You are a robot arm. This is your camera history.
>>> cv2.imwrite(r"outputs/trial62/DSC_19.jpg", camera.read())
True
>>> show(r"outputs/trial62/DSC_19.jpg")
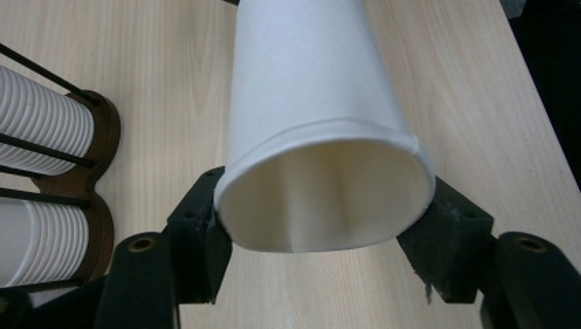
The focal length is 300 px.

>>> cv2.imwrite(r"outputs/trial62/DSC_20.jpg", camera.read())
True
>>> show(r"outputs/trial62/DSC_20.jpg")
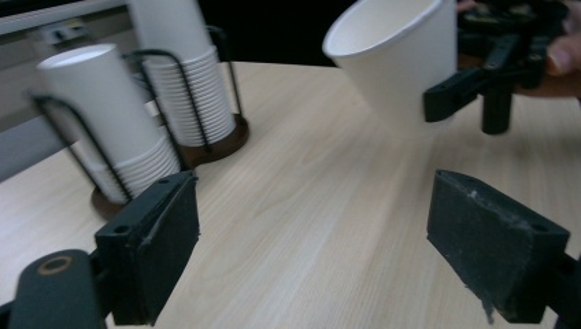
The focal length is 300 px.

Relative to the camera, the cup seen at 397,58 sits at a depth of 0.170 m.
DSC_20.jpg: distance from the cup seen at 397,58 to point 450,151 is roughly 0.184 m
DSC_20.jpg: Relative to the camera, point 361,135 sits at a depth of 0.355 m.
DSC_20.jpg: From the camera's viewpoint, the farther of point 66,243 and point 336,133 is point 336,133.
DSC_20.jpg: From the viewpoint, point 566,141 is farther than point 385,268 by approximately 0.087 m.
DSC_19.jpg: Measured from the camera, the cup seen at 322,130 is 0.056 m away.
